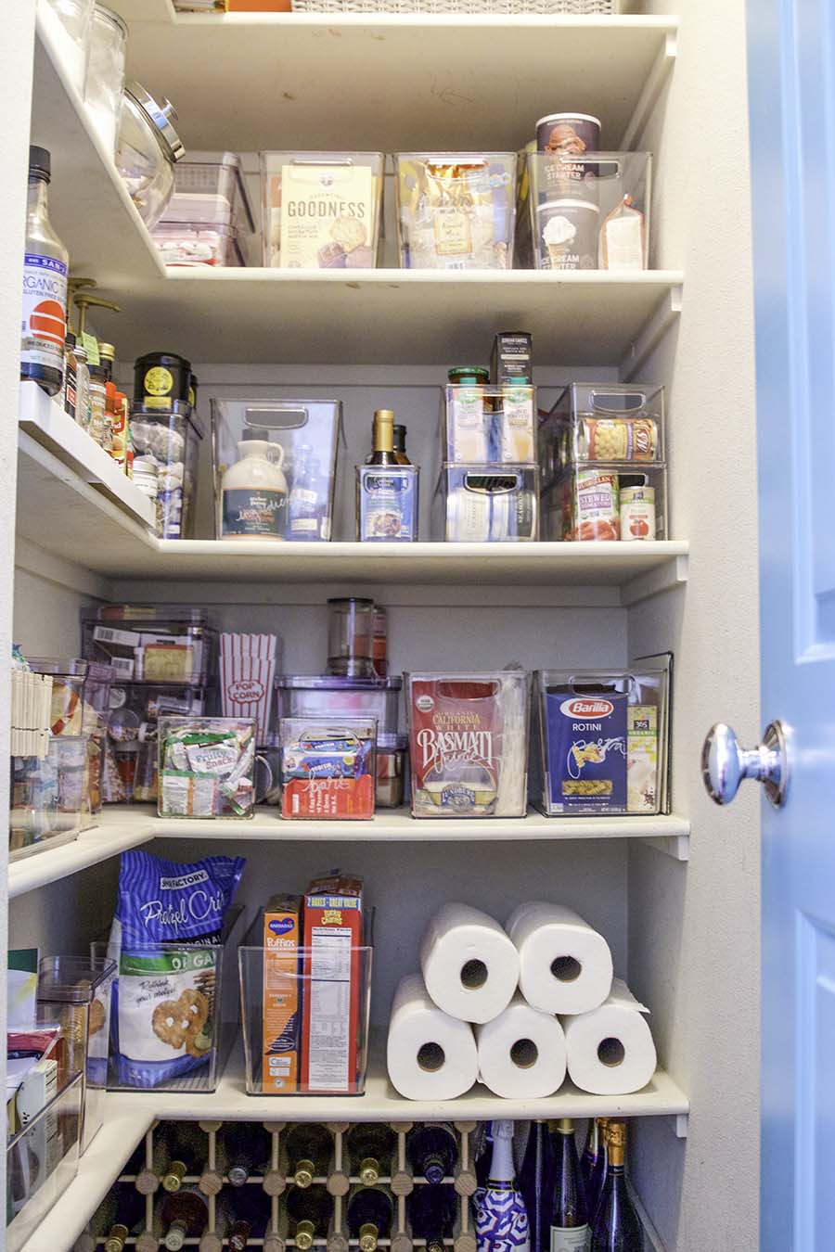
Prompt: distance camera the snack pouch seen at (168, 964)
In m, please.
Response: roughly 2.25m

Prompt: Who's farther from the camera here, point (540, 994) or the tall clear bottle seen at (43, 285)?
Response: point (540, 994)

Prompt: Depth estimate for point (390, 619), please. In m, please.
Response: roughly 2.66m

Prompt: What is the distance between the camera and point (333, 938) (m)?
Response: roughly 2.28m

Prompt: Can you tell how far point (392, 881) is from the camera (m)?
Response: roughly 2.62m

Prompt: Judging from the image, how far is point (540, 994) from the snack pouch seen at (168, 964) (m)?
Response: roughly 0.54m

